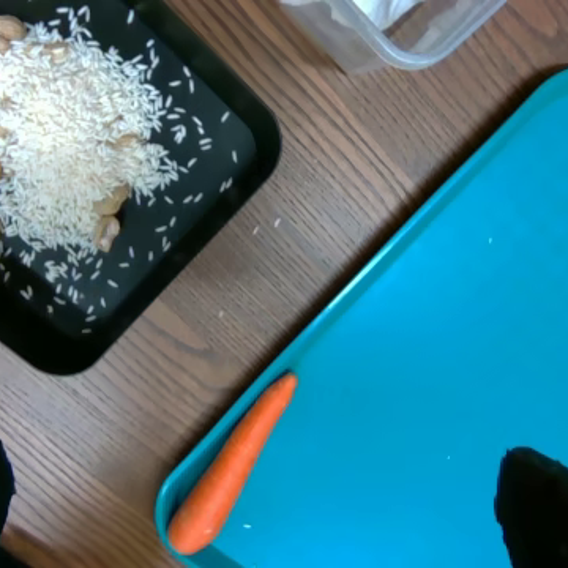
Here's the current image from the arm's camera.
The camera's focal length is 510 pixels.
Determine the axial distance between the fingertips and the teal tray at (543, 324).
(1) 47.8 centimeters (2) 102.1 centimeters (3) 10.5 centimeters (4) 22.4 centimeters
(4)

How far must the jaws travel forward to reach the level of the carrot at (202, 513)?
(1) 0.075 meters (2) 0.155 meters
(2)

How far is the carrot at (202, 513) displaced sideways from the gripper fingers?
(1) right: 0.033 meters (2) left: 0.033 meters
(2)

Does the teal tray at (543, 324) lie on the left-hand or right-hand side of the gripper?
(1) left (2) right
(2)

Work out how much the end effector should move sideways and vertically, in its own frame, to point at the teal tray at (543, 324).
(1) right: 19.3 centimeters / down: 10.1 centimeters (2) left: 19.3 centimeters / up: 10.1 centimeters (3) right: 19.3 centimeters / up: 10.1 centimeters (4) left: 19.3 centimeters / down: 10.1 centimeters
(1)

